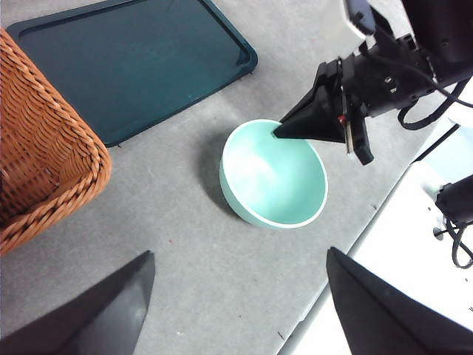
Question: Suppose the picture is shown in a mirror. Does the woven basket at x=55, y=162 then appear on the left?
A: yes B: no
Answer: B

Question: After flipping this image so left swaps with right, is the woven basket at x=55, y=162 on the right or left?
A: left B: right
Answer: B

